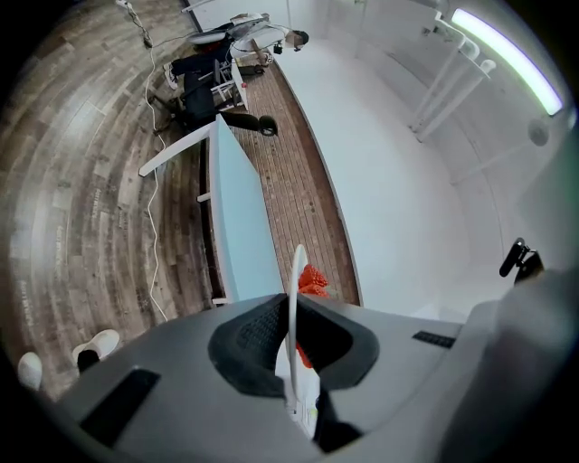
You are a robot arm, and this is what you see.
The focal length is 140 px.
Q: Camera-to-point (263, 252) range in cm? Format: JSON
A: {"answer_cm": 90.0}
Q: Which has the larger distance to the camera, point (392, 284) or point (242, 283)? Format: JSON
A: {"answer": "point (392, 284)"}
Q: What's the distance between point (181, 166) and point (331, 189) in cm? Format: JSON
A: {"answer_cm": 155.0}
